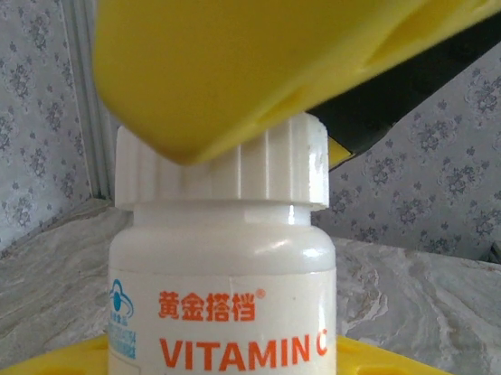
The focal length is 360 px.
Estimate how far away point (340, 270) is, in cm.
50.3
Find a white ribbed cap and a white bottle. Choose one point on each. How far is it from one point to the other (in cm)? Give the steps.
White ribbed cap: at (280, 166), depth ≈ 5.0 cm
White bottle: at (222, 270), depth ≈ 4.7 cm
Difference across the image ≈ 1.6 cm
Depth difference = 5.0 - 4.7 = 0.3 cm
Straight-line distance = √(difference across the image² + depth difference²) = √(1.6² + 0.3²) = 1.6 cm
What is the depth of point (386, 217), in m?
0.62
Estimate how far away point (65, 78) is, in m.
0.63
